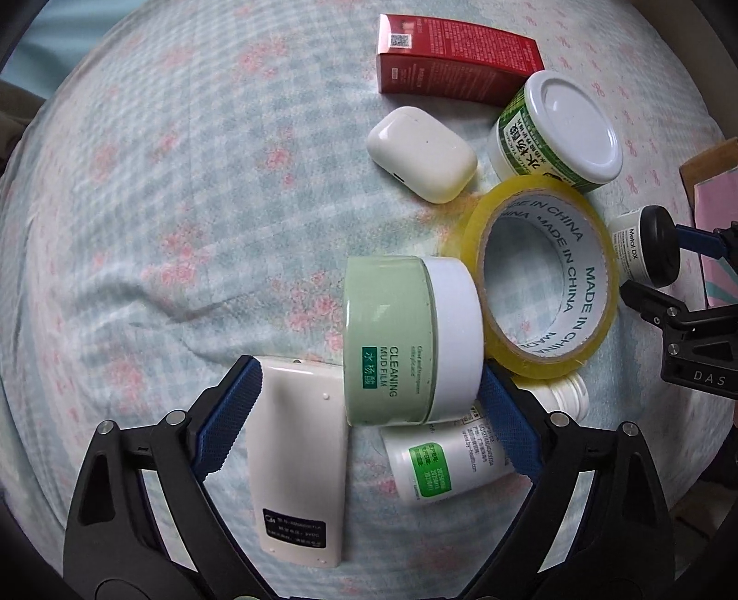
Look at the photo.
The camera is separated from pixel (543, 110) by 9.7 centimeters.
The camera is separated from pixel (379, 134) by 13.5 centimeters.
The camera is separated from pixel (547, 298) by 14.5 centimeters.
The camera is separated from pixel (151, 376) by 14.3 centimeters.
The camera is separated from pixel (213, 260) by 14.5 centimeters.
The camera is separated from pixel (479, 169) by 14.9 centimeters.
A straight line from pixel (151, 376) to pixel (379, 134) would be 20.8 centimeters long.
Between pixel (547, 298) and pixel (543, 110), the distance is 10.5 centimeters.
